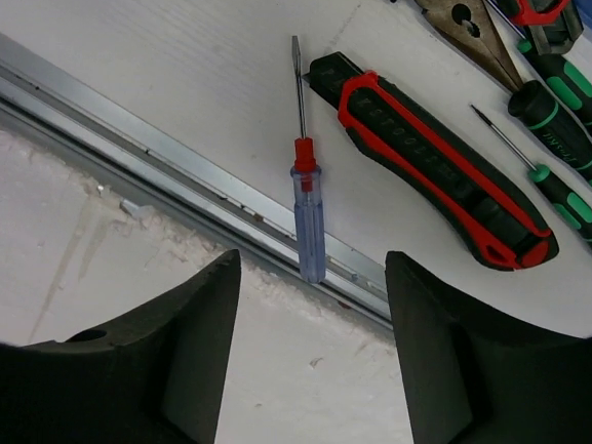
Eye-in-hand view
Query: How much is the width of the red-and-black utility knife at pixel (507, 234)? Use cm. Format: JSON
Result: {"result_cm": 3.0}
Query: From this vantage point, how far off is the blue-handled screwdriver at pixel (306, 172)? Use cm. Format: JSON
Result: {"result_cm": 19.9}
